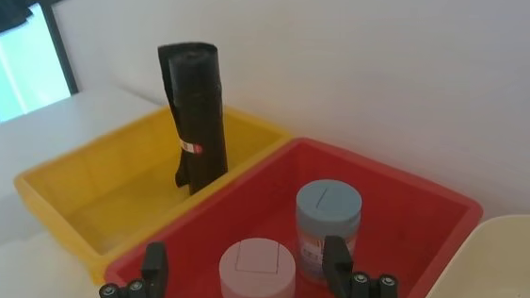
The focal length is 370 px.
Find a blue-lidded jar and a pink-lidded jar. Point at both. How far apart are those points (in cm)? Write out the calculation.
Blue-lidded jar: at (328, 204), depth ~ 27.6 cm
Pink-lidded jar: at (257, 269), depth ~ 23.1 cm
Offset in the image plane ~ 6.7 cm
Depth offset = 27.6 - 23.1 = 4.5 cm
Straight-line distance = sqrt(offset in the image plane**2 + depth offset**2) = sqrt(6.7**2 + 4.5**2) = 8.1 cm
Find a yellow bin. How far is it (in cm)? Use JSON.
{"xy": [104, 196], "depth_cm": 43.9}
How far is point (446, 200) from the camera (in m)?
0.29
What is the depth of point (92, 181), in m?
0.42
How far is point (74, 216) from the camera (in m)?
0.42
